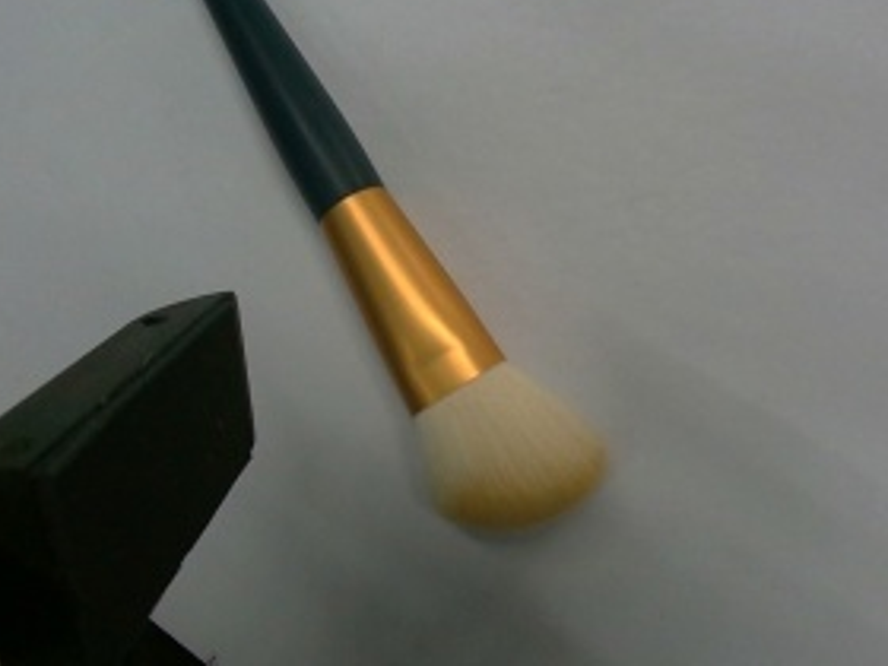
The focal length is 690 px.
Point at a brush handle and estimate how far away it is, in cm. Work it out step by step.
Pixel: (315, 144)
Edge pixels: (235, 64), (288, 36)
Size in pixels = sqrt((288 - 235)**2 + (64 - 36)**2) = 60 px
Physical size ~ 1.4 cm
Depth = focal length * physical size / size in pixels = 690 * 1.4 / 60 = 16.1 cm
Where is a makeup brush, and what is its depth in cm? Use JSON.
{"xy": [512, 451], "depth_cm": 13.2}
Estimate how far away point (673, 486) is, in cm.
15.0
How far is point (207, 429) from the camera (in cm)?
8.0
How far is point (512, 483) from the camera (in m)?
0.131
